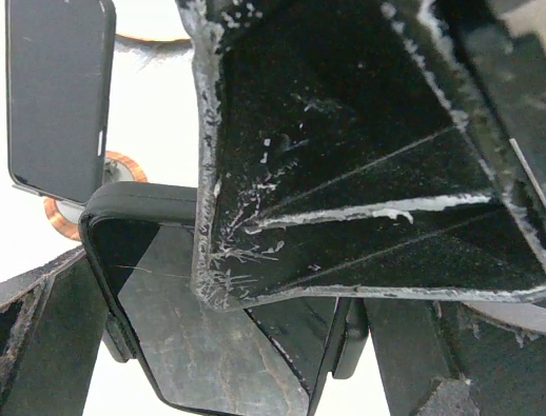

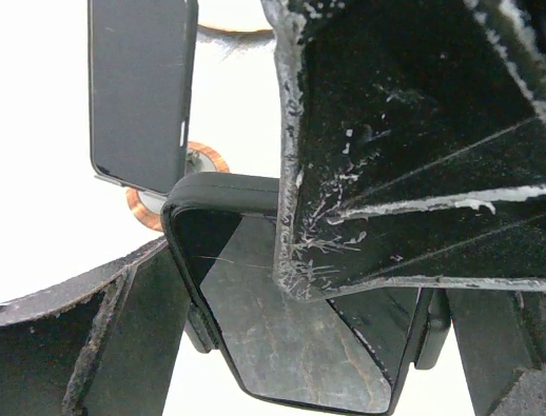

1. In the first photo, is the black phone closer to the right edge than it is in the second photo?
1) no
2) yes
1)
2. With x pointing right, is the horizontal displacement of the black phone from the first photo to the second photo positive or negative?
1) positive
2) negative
1)
